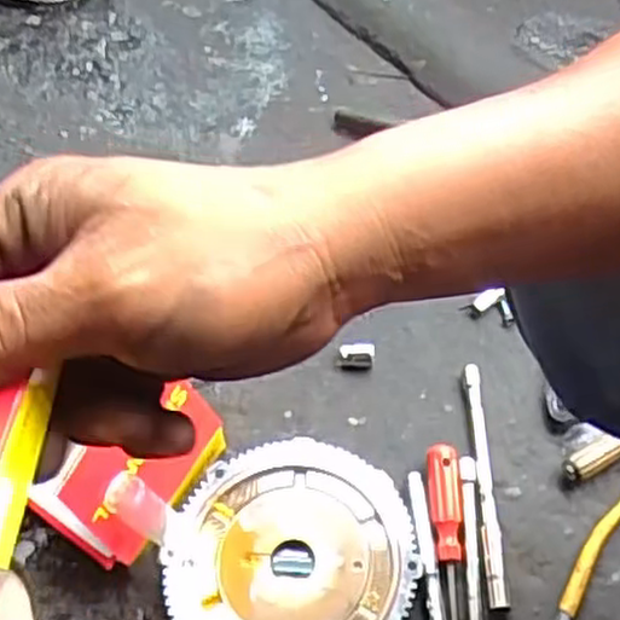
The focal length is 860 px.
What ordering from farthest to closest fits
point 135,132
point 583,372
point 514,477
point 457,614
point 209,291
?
1. point 135,132
2. point 514,477
3. point 457,614
4. point 583,372
5. point 209,291

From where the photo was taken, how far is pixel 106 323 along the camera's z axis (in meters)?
0.227

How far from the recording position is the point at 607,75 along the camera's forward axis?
11.35 inches

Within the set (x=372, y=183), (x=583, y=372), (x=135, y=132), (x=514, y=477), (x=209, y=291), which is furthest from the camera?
(x=135, y=132)

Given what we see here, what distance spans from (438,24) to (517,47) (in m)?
0.103

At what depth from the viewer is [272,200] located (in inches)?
9.80

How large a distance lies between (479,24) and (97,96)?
0.455 meters

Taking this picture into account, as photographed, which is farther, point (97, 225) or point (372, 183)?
point (372, 183)

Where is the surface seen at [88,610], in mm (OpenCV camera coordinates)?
(-160, 219, 654)

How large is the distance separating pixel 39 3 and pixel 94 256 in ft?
3.049

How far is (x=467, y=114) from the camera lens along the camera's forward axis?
28.3 centimetres

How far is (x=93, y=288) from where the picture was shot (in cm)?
22.3

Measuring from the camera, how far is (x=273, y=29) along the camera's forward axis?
1.033 metres

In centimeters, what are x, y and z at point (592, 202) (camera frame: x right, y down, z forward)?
(9.4, -3.6, 27.7)

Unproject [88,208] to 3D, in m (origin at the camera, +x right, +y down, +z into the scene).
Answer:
(-0.059, -0.028, 0.238)

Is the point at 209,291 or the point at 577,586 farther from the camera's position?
the point at 577,586

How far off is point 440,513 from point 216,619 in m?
0.188

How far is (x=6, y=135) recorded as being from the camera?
0.929 meters

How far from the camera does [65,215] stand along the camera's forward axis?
24.1 cm

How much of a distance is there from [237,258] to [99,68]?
83.0 cm

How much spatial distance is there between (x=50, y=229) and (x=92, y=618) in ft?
1.585

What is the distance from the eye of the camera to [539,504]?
2.316ft

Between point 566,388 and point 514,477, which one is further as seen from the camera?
point 514,477
